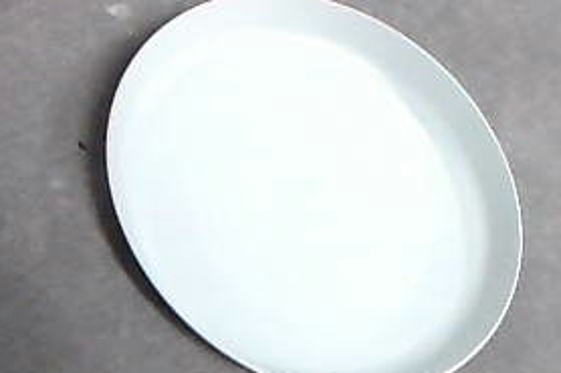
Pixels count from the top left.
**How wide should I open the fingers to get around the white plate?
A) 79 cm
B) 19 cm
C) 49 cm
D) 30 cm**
B) 19 cm

